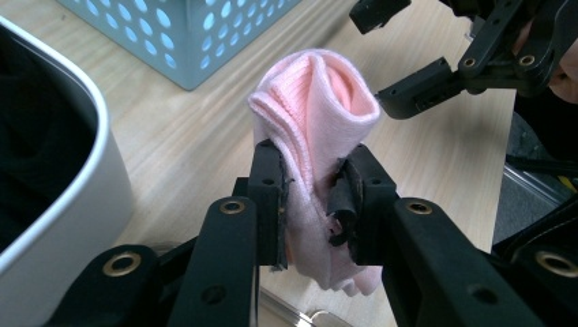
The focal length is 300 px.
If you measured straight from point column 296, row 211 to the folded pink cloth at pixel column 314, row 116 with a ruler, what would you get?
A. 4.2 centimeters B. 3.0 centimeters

B

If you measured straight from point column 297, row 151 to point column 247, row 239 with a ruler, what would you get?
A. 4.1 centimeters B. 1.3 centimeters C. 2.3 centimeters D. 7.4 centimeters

A

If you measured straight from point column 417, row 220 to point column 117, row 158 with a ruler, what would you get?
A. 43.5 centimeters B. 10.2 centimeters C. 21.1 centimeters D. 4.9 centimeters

B

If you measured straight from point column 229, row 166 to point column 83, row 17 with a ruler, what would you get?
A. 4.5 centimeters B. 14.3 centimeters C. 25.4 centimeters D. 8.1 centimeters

B

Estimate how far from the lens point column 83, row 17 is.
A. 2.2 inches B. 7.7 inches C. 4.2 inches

B

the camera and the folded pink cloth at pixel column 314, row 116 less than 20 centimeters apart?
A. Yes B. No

A

